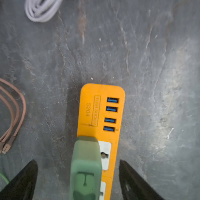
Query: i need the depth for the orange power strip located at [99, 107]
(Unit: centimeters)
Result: 12.8 centimeters.
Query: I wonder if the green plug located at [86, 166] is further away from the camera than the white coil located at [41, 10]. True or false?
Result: False.
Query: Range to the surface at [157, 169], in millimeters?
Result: 174 millimeters.
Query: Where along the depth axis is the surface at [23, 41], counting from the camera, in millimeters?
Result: 142 millimeters.
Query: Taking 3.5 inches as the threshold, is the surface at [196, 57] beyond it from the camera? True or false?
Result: True.
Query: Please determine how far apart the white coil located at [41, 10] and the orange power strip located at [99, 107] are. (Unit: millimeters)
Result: 137 millimeters.
